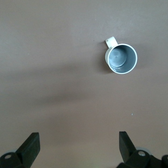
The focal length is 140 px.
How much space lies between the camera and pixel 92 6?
420mm

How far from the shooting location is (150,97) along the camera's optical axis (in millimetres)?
493

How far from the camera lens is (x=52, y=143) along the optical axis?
1.873 feet

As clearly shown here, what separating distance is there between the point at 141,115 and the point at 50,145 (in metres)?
0.395

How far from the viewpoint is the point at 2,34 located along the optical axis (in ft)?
1.504

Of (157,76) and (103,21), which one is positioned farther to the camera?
(157,76)

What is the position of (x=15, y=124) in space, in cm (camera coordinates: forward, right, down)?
(55.2, -27.5, 16.2)

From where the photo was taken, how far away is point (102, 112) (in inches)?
20.47

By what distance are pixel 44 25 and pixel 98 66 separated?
22.2cm

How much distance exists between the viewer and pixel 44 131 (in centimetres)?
55.5

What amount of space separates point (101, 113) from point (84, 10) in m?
0.363

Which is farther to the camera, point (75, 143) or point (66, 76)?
point (75, 143)

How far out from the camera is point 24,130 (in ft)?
1.834

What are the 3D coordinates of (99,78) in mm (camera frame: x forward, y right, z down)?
(483, 56, -21)

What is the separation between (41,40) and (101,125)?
1.258 feet

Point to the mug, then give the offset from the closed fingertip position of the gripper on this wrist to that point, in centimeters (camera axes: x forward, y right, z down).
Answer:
(121, 59), offset (28.1, 13.0, -14.3)

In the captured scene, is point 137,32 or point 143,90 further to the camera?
point 143,90

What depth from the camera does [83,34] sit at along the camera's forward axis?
1.459ft
